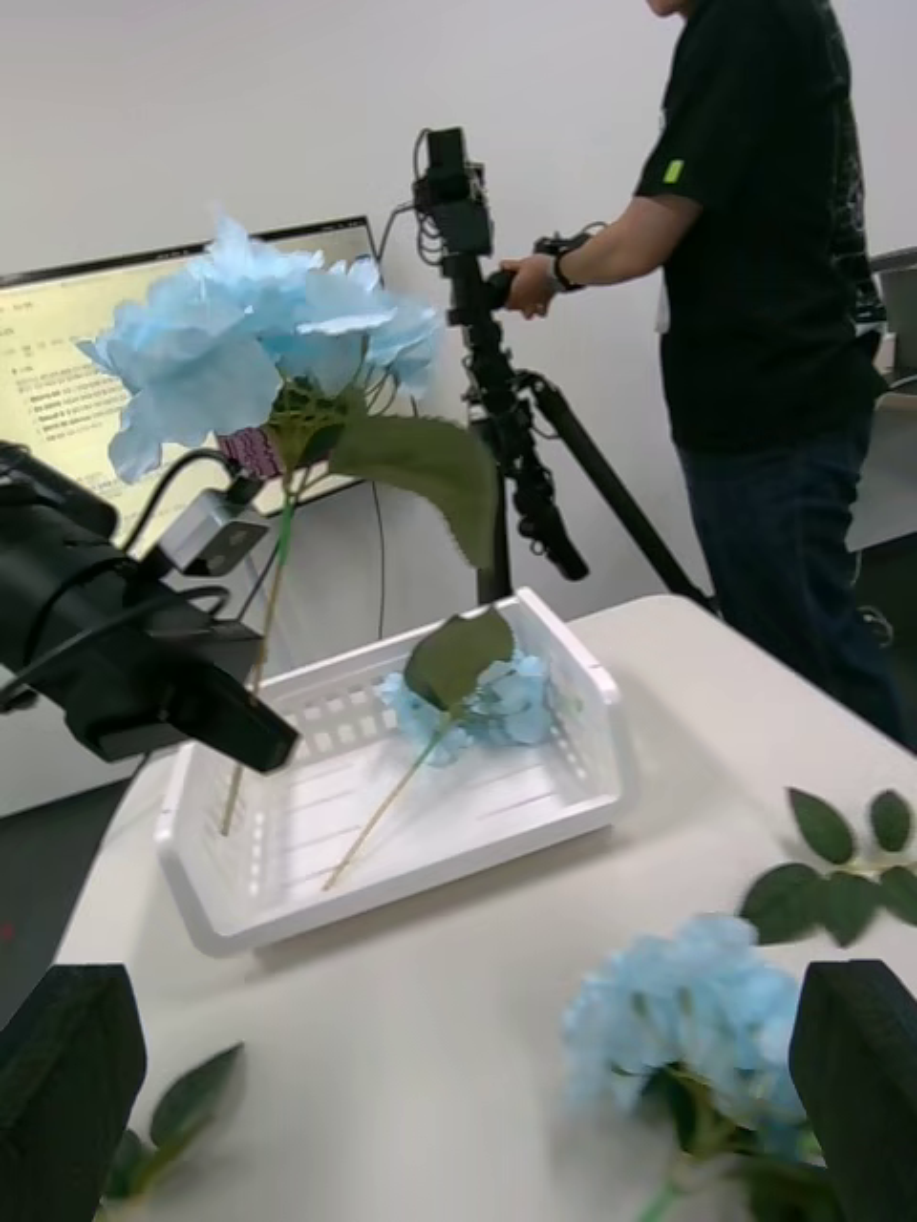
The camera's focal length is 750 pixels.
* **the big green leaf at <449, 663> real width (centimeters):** 6
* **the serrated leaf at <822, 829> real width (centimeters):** 3
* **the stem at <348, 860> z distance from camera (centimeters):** 64
